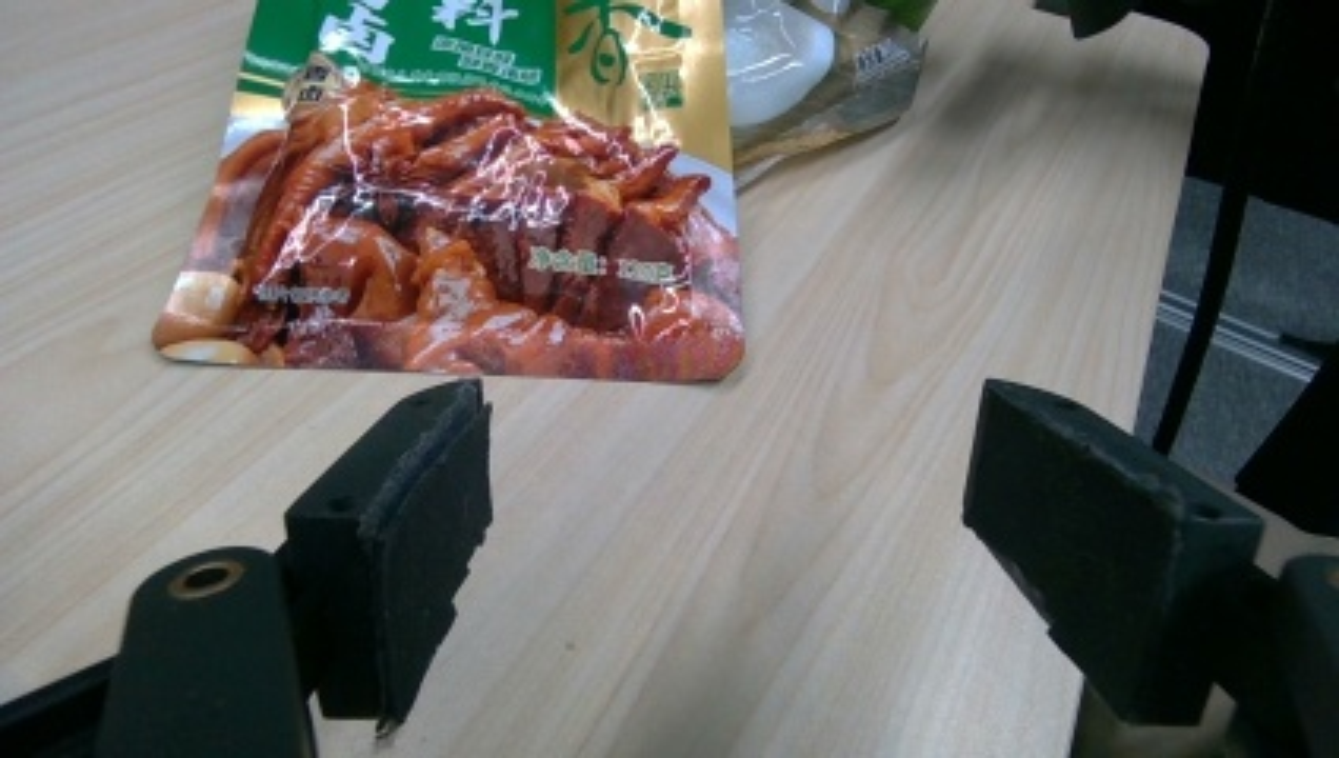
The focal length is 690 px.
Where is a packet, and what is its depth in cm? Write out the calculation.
Pixel: (465, 222)
Edge pixels: (213, 191), (734, 191)
Apparent size = 734 - 213 = 521 px
Actual size ~ 15.8 cm
Depth = focal length * actual size / apparent size = 690 * 15.8 / 521 = 20.9 cm
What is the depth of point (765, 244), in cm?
23.6
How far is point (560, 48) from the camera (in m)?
0.233
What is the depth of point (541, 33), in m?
0.236
